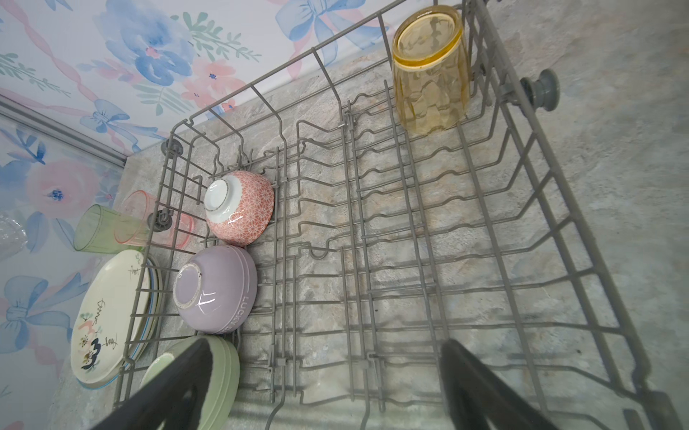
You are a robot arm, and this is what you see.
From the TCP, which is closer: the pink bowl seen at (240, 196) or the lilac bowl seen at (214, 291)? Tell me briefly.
The nearer one: the lilac bowl.
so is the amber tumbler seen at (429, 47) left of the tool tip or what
No
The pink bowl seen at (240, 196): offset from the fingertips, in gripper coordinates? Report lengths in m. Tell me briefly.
Shift 0.115 m left, 0.042 m down and 0.251 m forward.
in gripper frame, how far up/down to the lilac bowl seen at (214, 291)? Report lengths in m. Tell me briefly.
Go 0.120 m down.
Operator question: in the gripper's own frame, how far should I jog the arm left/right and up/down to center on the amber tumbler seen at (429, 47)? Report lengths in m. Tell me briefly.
Go 0.098 m right and 0.117 m up.
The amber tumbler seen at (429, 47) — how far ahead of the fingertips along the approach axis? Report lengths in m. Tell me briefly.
About 0.198 m along the axis.
